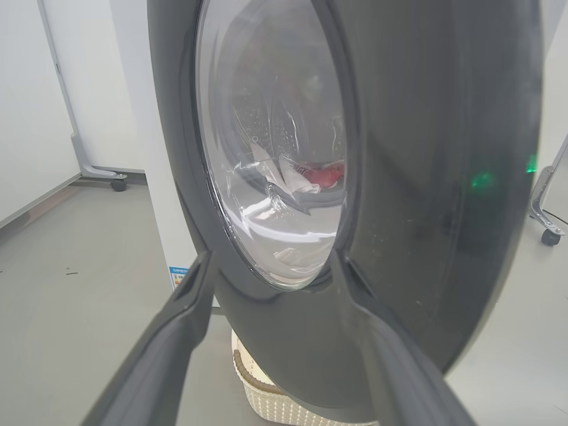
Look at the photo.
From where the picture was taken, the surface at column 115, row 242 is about 0.705 m away.
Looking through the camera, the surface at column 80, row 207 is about 0.807 m away.
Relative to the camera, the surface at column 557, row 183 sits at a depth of 1.220 m.
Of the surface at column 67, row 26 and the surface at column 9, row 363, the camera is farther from the surface at column 67, row 26.
